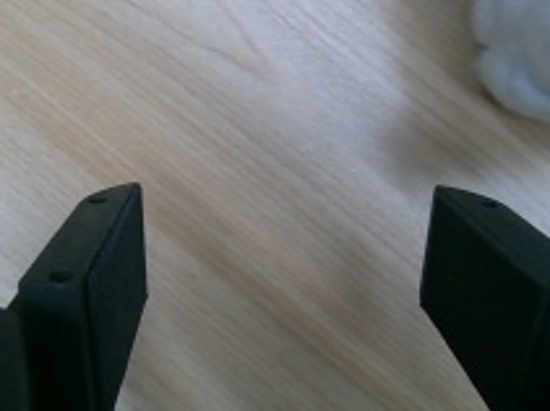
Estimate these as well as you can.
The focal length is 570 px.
Comparing how far the spot at pixel [410, 209] and the spot at pixel [76, 245] are from the camera, the nearer is the spot at pixel [76, 245].
Seen from the camera, the spot at pixel [413, 331] lies at a depth of 12.1 cm.
The straight-line distance between the spot at pixel [324, 344] and the spot at pixel [413, 253] is 2.7 cm.
The depth at the spot at pixel [413, 253] is 12.3 cm.
